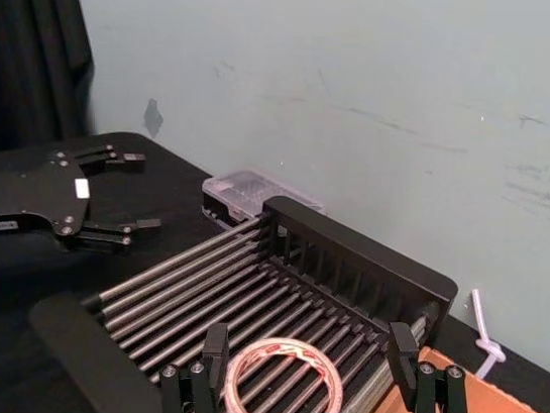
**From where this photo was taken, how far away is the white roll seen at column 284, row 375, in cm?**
33.9 centimeters

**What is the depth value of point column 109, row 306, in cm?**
31.7 centimeters

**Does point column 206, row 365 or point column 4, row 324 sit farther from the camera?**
point column 4, row 324

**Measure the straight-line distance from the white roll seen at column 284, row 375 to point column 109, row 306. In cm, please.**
15.5 centimeters

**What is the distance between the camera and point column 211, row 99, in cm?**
63.3 centimeters

